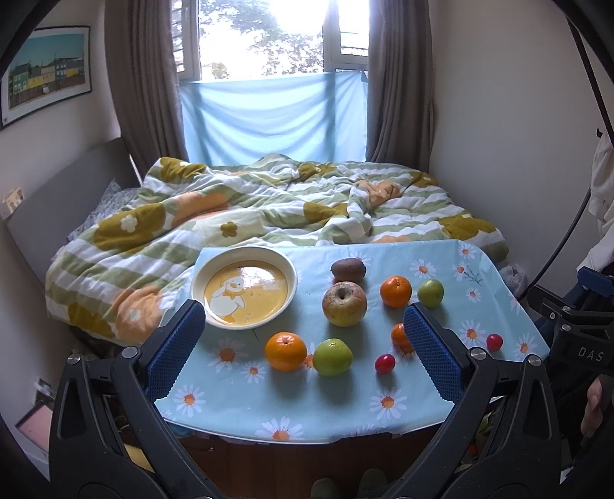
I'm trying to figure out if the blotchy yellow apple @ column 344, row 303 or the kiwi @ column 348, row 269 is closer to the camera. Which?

the blotchy yellow apple

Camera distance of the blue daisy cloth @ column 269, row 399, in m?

~0.270 m

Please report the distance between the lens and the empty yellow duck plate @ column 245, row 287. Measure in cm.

~43.5 cm

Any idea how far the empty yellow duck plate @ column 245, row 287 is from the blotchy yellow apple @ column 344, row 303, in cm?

~19.9 cm

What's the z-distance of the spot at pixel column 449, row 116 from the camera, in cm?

~109.8 cm

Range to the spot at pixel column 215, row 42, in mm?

~1119 mm

